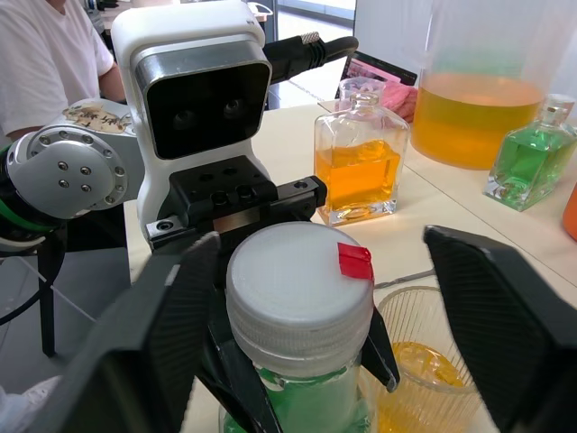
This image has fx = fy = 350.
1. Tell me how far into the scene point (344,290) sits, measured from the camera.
0.094 m
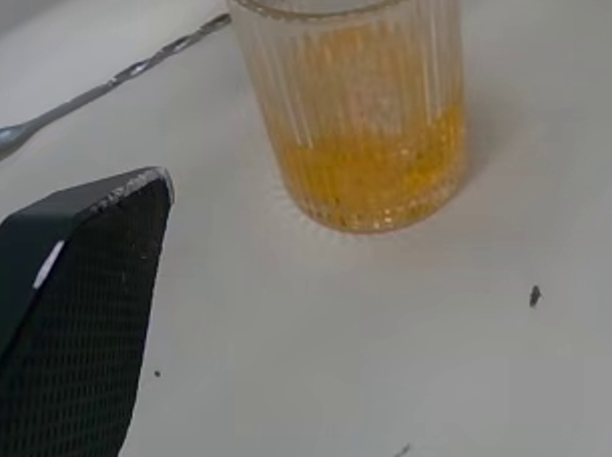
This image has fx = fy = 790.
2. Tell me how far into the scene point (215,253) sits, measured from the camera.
0.278 m
